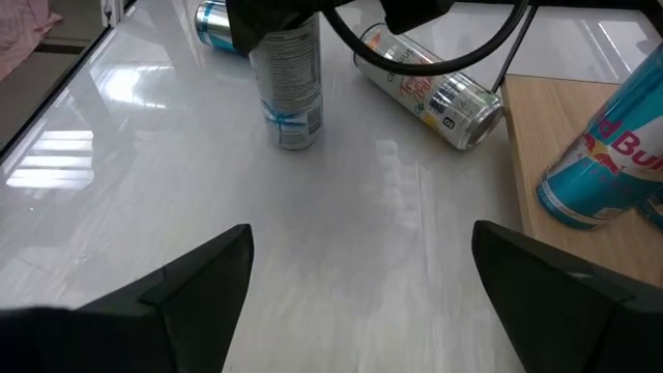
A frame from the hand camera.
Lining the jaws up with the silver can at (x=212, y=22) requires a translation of 14.5 cm left and 9.7 cm up.
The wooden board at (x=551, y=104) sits 28.3 cm from the gripper's fingertips.
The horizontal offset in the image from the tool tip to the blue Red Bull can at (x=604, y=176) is 14.7 cm right.
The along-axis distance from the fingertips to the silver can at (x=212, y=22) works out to 32.5 cm.
